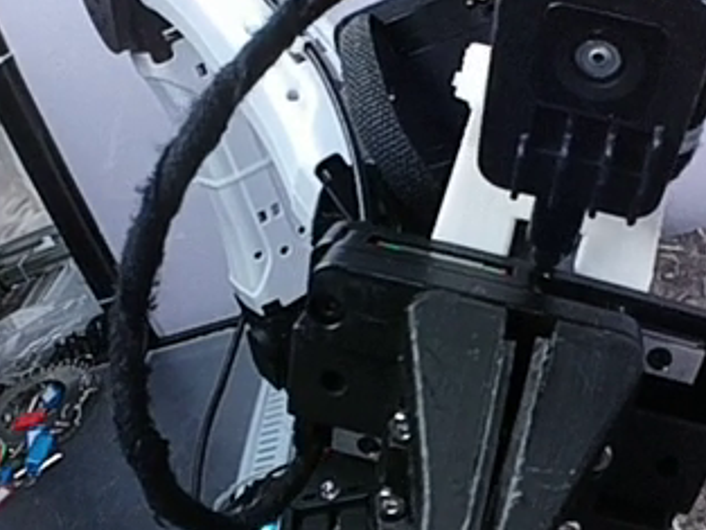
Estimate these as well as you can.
1. Camera-to-surface at column 562, row 1 range? Report lengths in centimeters.
11.2cm
2. Camera-to-surface at column 668, row 328 range? Report lengths in centimeters.
16.5cm
3. Camera-to-surface at column 276, row 402 range? Report lengths in centimeters.
68.3cm
4. Camera-to-surface at column 456, row 5 range? Report lengths in centimeters.
21.9cm
5. Camera-to-surface at column 80, row 161 range? Report lengths in centimeters.
75.4cm
